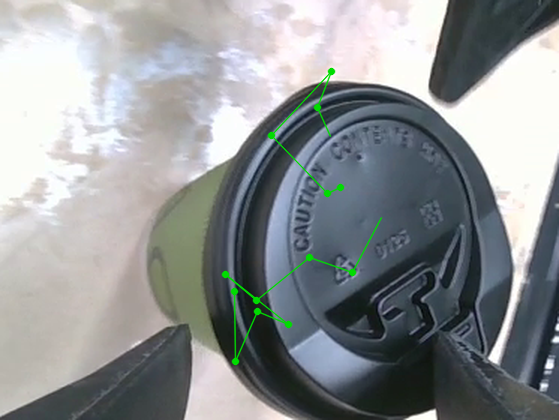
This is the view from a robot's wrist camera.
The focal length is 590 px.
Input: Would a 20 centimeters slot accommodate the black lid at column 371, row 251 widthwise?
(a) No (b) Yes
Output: (b)
